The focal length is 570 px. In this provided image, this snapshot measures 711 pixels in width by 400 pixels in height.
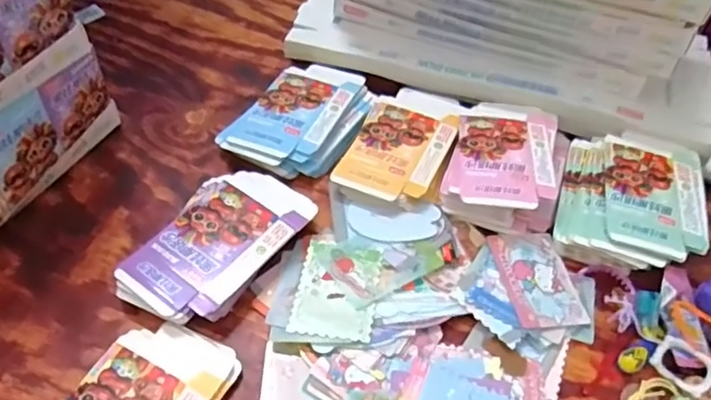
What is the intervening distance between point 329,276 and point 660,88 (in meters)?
0.403

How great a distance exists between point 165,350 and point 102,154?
230mm

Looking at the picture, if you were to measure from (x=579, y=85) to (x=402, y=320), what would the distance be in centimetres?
31.1

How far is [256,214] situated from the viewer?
18.52 inches

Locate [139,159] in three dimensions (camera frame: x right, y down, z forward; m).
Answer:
(-0.205, -0.038, 0.539)

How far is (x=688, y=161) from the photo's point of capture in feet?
1.784

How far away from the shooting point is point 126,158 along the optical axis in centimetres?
54.2

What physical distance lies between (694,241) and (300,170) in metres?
0.344

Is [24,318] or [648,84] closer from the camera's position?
[24,318]

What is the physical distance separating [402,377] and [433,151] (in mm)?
218

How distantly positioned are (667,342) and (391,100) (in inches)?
12.99

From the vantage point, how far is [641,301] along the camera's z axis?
453mm

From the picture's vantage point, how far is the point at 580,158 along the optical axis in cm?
54.4

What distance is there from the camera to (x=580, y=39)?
0.533 m

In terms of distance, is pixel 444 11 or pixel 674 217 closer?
pixel 674 217

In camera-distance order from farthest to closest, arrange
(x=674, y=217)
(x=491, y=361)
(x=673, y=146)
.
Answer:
(x=673, y=146), (x=674, y=217), (x=491, y=361)

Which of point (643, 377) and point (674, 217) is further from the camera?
point (674, 217)

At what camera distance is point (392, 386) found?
40.7cm

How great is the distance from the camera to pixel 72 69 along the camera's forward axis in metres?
0.479

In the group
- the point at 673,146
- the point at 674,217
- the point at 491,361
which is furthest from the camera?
the point at 673,146

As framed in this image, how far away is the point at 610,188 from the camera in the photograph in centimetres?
50.2

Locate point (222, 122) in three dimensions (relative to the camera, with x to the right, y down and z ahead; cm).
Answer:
(-13.6, -7.9, 57.8)

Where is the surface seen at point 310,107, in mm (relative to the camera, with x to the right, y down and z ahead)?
(-45, -91, 560)
